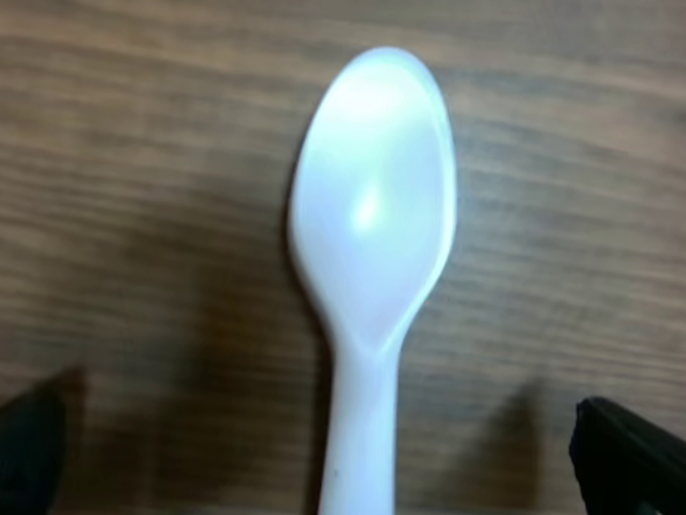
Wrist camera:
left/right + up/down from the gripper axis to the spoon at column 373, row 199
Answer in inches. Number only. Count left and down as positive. [-0.4, -1.2]
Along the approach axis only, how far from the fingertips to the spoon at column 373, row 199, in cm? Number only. 2.8
